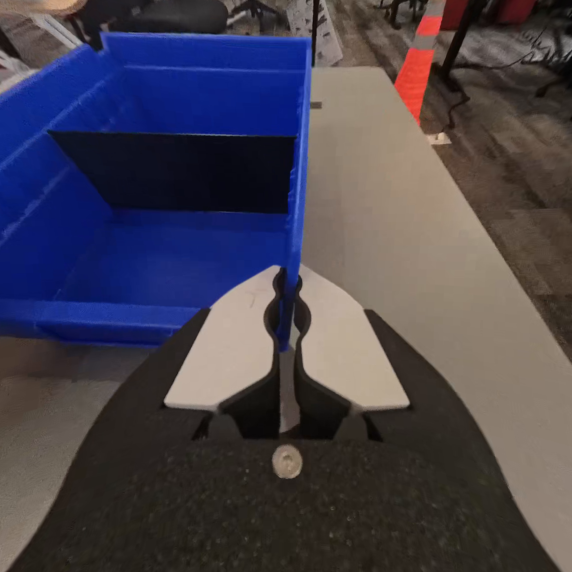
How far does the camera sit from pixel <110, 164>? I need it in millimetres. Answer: Around 215 mm
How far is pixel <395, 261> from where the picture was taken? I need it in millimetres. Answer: Around 222 mm
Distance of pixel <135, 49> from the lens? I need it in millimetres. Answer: Around 256 mm
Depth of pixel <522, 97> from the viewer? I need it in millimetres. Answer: Around 1928 mm
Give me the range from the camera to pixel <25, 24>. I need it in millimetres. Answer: Around 3073 mm
